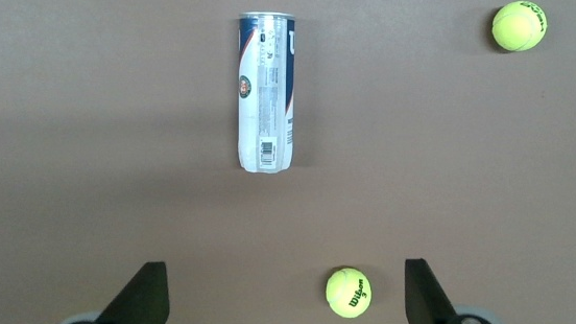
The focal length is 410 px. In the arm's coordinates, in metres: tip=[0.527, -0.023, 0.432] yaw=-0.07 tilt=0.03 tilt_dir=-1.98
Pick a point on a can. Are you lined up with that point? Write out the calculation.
Can: at (265, 32)
Where the gripper would land: (305, 117)
Error right in the image ≈ -0.046 m
Error up in the image ≈ 0.117 m
Image right, in the arm's axes = (cos(yaw), sin(yaw)) = (cos(-0.07), sin(-0.07)) = (0.998, -0.070)
Image up, in the arm's axes = (-sin(yaw), cos(yaw)) = (0.070, 0.998)
Move = error right · image right + error up · image up = -0.046 · (0.998, -0.070) + 0.117 · (0.070, 0.998) = (-0.038, 0.120) m
Target = tip + move = (0.527, -0.023) + (-0.038, 0.120) = (0.489, 0.097) m
Distance to move = √((-0.038)² + 0.120²) = 0.126 m
Lined up (within 0.02 m)? 0.126 ≥ 0.02, so no
